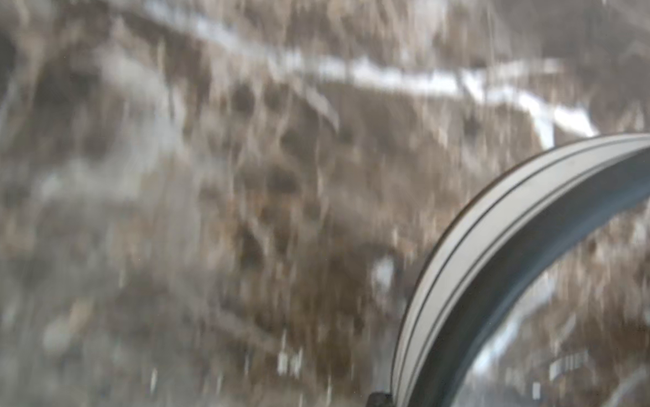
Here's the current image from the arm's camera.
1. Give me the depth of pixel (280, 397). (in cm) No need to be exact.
Roughly 11 centimeters.
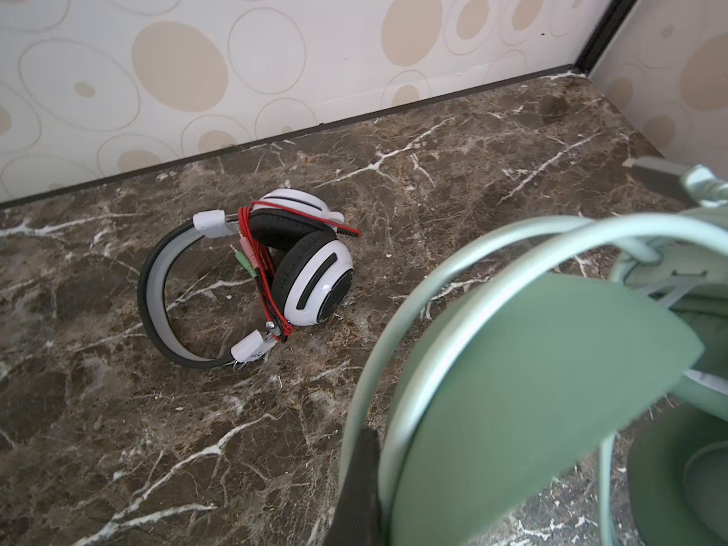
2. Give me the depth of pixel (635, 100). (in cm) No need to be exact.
Roughly 58 centimeters.
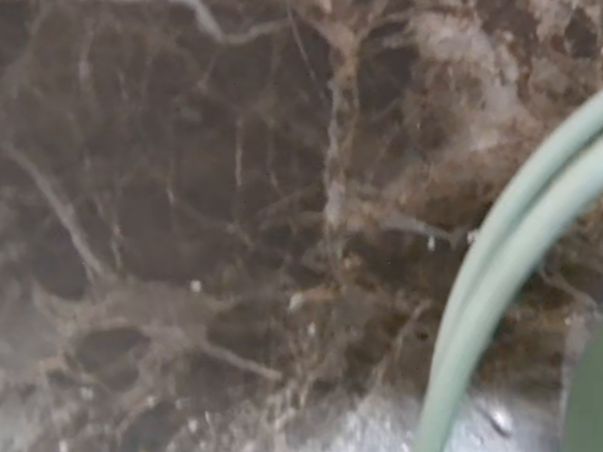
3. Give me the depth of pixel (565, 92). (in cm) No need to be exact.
Roughly 12 centimeters.
